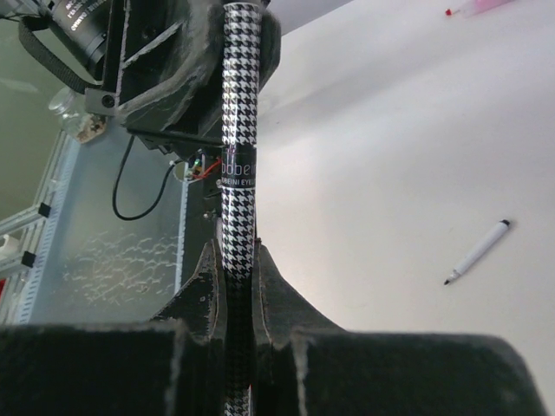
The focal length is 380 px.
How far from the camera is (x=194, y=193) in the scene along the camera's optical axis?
60.8cm

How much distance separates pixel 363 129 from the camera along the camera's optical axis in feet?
1.742

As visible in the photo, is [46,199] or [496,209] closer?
[496,209]

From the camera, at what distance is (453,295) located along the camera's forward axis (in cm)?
37.8

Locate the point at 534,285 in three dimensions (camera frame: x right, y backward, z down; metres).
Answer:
(0.230, -0.355, 0.070)

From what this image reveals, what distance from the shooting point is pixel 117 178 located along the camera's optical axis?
718mm

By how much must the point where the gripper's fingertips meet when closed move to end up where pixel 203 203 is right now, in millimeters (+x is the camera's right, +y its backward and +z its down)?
(-104, -440, -24)

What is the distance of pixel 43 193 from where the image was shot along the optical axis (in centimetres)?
83.7

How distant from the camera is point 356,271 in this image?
43.2 centimetres

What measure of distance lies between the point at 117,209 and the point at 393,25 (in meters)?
0.573

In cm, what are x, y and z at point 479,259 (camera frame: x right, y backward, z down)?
(19.8, -38.5, 5.1)

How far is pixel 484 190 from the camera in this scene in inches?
16.47

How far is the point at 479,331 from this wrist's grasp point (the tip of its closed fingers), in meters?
0.301

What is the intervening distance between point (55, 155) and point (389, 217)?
2.806 feet

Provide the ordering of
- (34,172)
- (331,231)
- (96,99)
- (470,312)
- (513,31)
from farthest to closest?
(34,172) → (513,31) → (331,231) → (470,312) → (96,99)

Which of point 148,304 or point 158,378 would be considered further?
point 148,304

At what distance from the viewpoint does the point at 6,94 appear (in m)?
1.415

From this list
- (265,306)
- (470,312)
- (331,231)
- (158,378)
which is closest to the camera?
(158,378)

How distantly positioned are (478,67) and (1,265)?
3.019 feet

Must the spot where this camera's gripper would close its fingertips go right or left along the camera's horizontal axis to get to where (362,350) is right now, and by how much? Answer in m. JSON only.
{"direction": "right", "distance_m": 0.022}

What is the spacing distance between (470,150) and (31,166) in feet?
5.777

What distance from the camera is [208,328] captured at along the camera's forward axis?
0.070 metres

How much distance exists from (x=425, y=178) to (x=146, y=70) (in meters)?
0.377

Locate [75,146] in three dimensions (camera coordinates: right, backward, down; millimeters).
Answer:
(-505, -886, -154)

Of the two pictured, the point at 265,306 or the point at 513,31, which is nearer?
the point at 265,306

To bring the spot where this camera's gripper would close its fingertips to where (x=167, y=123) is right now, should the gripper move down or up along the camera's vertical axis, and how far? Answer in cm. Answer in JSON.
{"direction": "up", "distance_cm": 5.3}

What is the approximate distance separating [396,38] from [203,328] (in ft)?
2.057
